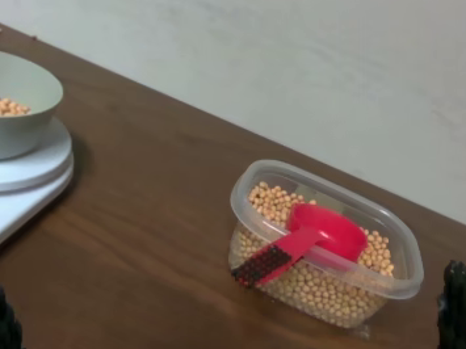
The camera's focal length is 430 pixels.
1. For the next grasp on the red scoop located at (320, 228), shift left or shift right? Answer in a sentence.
Measured against the claw, the red scoop located at (320, 228) lies right.
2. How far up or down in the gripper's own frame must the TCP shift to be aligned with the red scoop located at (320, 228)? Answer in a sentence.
The up/down offset of the red scoop located at (320, 228) from the tool axis, in gripper coordinates, is 4.2 in down.
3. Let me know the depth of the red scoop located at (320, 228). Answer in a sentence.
The red scoop located at (320, 228) lies at roughly 12.9 in from the camera.
